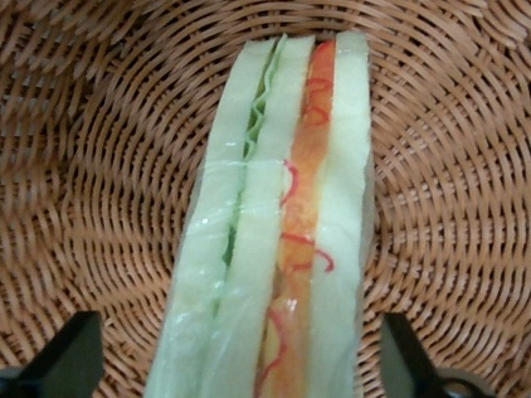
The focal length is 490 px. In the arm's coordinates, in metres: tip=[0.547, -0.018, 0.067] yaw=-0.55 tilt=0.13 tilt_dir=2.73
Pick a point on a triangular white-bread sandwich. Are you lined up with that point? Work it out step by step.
Triangular white-bread sandwich: pixel (272, 271)
Spot straight below the gripper: (245, 320)
Offset right in the picture ≈ 0.015 m
Offset up in the picture ≈ 0.031 m
Picture right, in the arm's axes = (cos(yaw), sin(yaw)) = (cos(-0.55), sin(-0.55)) = (0.853, -0.523)
Picture up, in the arm's axes = (-sin(yaw), cos(yaw)) = (0.523, 0.853)
Move = offset right * picture right + offset up * picture up = 0.015 * (0.853, -0.523) + 0.031 * (0.523, 0.853) = (0.029, 0.019) m
Goal = tip + move = (0.547, -0.018) + (0.029, 0.019) = (0.576, 0.001) m
Length of the move = sqrt(0.029^2 + 0.019^2) = 0.035 m
Lined up (within 0.02 m)? 0.035 >= 0.02, so no
